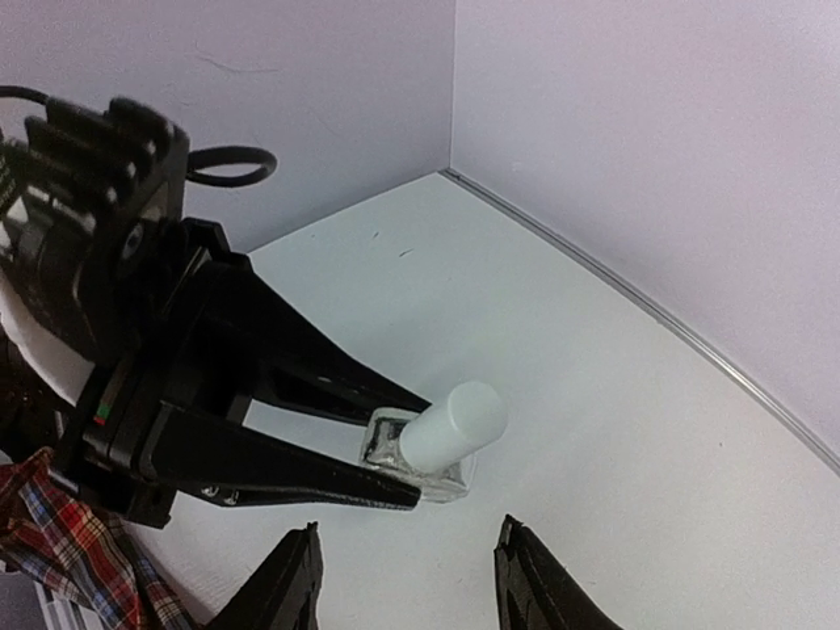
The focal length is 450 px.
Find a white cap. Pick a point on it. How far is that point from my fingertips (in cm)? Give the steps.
Where the fingertips would meet: at (420, 542), depth ≈ 9.4 cm
White cap: at (456, 427), depth ≈ 10.0 cm
Forward = object depth - fingertip depth = 10.0 - 9.4 = 0.6 cm
Right of the fingertips ≈ 0.8 cm
Down from the fingertips ≈ -2.6 cm
Straight-line distance = √(forward² + right² + down²) = √(0.6² + 0.8² + (-2.6)²) = 2.8 cm
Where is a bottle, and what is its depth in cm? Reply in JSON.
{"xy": [427, 449], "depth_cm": 10.9}
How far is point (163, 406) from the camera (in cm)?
10.8
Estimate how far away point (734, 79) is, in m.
0.359
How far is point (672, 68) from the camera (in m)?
0.413
